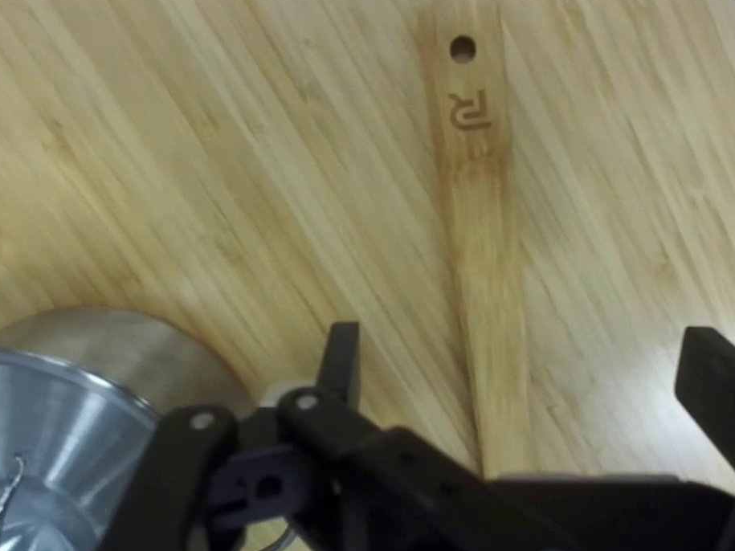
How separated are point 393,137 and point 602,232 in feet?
0.247

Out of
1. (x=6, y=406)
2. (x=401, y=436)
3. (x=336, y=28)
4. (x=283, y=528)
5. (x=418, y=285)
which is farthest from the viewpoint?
(x=283, y=528)

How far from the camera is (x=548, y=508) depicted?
0.285 feet

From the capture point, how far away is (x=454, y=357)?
207 millimetres

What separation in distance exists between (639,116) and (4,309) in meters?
0.226

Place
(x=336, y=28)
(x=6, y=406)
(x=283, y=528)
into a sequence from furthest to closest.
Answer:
1. (x=283, y=528)
2. (x=336, y=28)
3. (x=6, y=406)

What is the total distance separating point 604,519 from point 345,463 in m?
0.040

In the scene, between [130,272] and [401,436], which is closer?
[401,436]

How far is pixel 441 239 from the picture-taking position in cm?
19.5

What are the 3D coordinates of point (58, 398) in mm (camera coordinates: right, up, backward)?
(-79, -32, -159)

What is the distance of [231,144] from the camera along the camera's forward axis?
0.637 feet

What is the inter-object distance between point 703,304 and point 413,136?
113mm

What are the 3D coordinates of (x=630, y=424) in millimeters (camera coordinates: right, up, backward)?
(96, -54, -208)

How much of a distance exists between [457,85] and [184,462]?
0.417 ft

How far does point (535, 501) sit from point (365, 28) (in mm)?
144

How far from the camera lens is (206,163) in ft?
0.646

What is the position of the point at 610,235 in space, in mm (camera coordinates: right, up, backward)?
(80, 13, -188)

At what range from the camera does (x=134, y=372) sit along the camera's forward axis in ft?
0.562

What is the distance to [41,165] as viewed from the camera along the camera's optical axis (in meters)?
0.204

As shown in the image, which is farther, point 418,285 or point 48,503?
point 418,285

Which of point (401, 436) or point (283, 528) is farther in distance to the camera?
point (283, 528)

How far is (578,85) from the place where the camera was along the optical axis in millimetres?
176

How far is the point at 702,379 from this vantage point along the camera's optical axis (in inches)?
5.59
